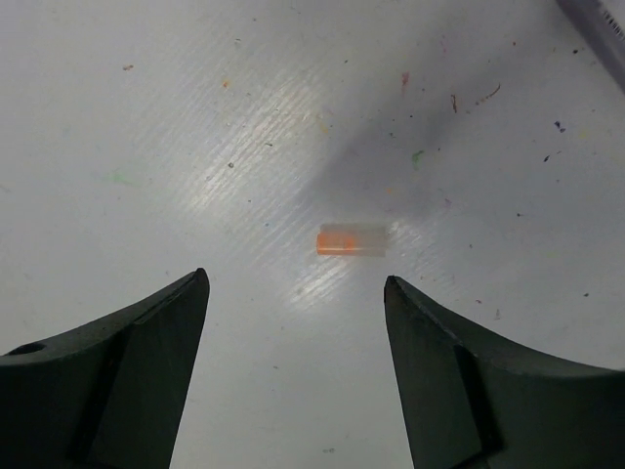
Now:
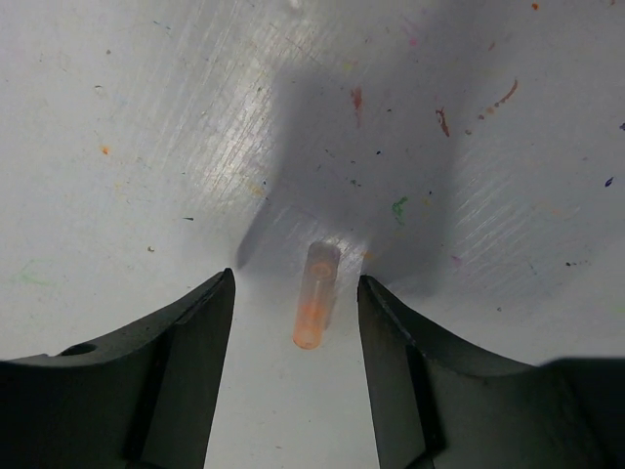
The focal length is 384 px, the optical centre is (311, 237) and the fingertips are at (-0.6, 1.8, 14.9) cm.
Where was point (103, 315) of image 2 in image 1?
[169, 217]
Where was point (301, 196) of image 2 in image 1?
[354, 139]
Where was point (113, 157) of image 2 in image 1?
[229, 90]
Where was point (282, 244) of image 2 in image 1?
[332, 174]
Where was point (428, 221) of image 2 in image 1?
[433, 170]
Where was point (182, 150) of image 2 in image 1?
[281, 93]
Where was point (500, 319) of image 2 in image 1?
[471, 254]
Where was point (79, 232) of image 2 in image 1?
[179, 143]
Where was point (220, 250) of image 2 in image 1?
[284, 173]
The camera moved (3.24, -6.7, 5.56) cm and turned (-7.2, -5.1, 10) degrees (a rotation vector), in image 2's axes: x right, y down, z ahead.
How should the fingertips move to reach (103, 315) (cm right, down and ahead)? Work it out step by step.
Match in image 1: (169, 217)
Lens distortion: small
With the camera's turn undone = (169, 217) rotated by (7.2, 5.1, -10) degrees = (200, 191)
Parallax in y = 191 - 315 = -124 px
Pixels from centre = 191 - 237 = -46 px
Depth = (focal length × move down - pixels from centre × move ahead) / parallax = (384 × (-6.7) - (-46) × 5.56) / (-124) = (-2572.8 - (-255.76)) / (-124) = -2317.04 / (-124) = 18.7 cm
Right of the camera = (x - centre x) × depth / focal length = (103 - 311) × 18.7 / 384 = -10.1 cm
Down from the camera = (y - centre y) × depth / focal length = (315 - 237) × 18.7 / 384 = 3.8 cm
From the fingertips = (right, down, depth) - fingertips = (-10.1, 3.8, 18.7) - (-0.6, 1.8, 14.9) = (-9.5, 2.0, 3.8) cm
Would closing now pinch that exact spot? no
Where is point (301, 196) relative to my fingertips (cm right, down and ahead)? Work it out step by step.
Match in image 1: (354, 139)
Lens distortion: small
With the camera's turn undone = (354, 139) rotated by (7.2, 5.1, -10) degrees = (368, 75)
Parallax in y = 75 - 196 = -121 px
Pixels from centre = 75 - 237 = -162 px
Depth = (focal length × move down - pixels from centre × move ahead) / parallax = (384 × (-6.7) - (-162) × 5.56) / (-121) = (-2572.8 - (-900.72)) / (-121) = -1672.08 / (-121) = 13.8 cm
Right of the camera = (x - centre x) × depth / focal length = (301 - 311) × 13.8 / 384 = -0.4 cm
Down from the camera = (y - centre y) × depth / focal length = (196 - 237) × 13.8 / 384 = -1.5 cm
From the fingertips = (right, down, depth) - fingertips = (-0.4, -1.5, 13.8) - (-0.6, 1.8, 14.9) = (0.2, -3.3, -1.1) cm
Would closing now pinch that exact spot? no
